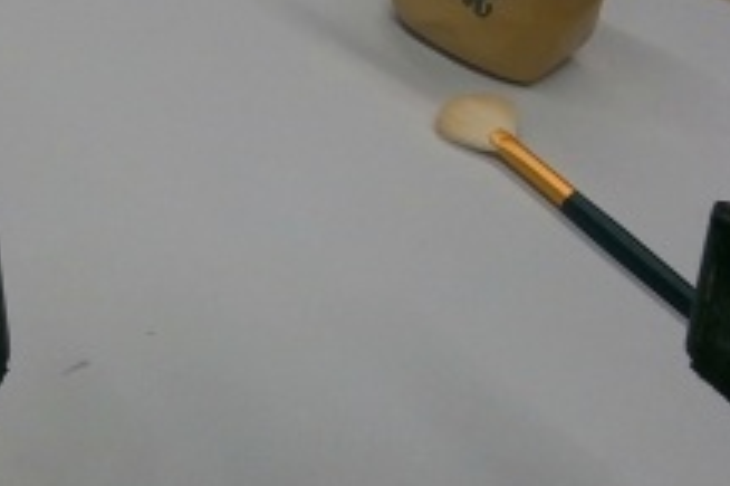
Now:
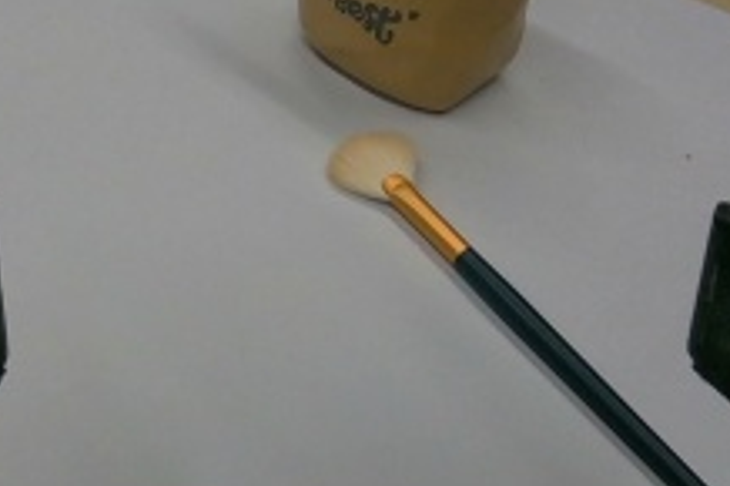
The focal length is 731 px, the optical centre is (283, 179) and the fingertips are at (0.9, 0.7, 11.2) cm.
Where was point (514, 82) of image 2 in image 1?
[586, 63]
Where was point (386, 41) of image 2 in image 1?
[484, 14]
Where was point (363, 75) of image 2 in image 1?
[455, 48]
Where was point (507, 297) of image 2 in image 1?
[619, 236]
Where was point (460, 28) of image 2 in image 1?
[554, 4]
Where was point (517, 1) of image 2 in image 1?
out of view
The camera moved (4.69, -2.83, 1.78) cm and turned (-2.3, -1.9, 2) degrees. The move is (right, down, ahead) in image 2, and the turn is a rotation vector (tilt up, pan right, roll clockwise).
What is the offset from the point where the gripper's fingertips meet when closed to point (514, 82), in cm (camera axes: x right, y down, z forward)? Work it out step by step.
In image 1: (586, 63)
Lens distortion: small
With the camera's turn undone = (586, 63) rotated by (2.3, 1.9, -2) degrees = (612, 20)
Disparity in x = 612 - 514 = 98 px
Pixels from centre = 612 - 283 = 329 px
Depth = (focal length * move right - pixels from centre * move ahead) / disparity = (731 * 4.69 - 329 * 1.78) / 98 = (3428.39 - 585.62) / 98 = 2842.77 / 98 = 29.0 cm
Right of the camera = (x - centre x) * depth / focal length = (514 - 283) * 29.0 / 731 = 9.2 cm
Down from the camera = (y - centre y) * depth / focal length = (82 - 179) * 29.0 / 731 = -3.8 cm
Offset = (right, down, depth) - fingertips = (9.2, -3.8, 29.0) - (0.9, 0.7, 11.2) = (8.3, -4.5, 17.8) cm
Between the fingers? no
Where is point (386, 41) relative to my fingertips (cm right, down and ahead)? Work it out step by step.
In image 1: (484, 14)
Lens distortion: small
With the camera's turn undone = (484, 14) rotated by (2.3, 1.9, -2) degrees = (506, -26)
Disparity in x = 506 - 386 = 120 px
Pixels from centre = 506 - 283 = 223 px
Depth = (focal length * move right - pixels from centre * move ahead) / disparity = (731 * 4.69 - 223 * 1.78) / 120 = (3428.39 - 396.94) / 120 = 3031.45 / 120 = 25.3 cm
Right of the camera = (x - centre x) * depth / focal length = (386 - 283) * 25.3 / 731 = 3.6 cm
Down from the camera = (y - centre y) * depth / focal length = (41 - 179) * 25.3 / 731 = -4.8 cm
Offset = (right, down, depth) - fingertips = (3.6, -4.8, 25.3) - (0.9, 0.7, 11.2) = (2.7, -5.5, 14.1) cm
Between the fingers? no
